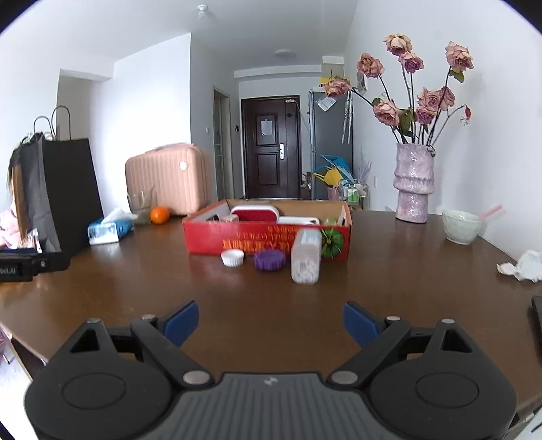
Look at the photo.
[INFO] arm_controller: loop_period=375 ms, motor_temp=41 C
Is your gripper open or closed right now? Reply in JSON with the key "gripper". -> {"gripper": "open"}
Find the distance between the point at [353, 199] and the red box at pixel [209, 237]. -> 1.82 metres
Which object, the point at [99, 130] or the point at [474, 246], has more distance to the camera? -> the point at [99, 130]
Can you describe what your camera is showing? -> A brown tabletop in a white-walled room holds a red box of items, a vase of pink flowers, a black bag and several small objects, with a dark door in the background and black gripper fingers at the bottom edge.
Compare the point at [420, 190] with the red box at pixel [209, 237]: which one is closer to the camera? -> the red box at pixel [209, 237]
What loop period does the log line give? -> 375 ms
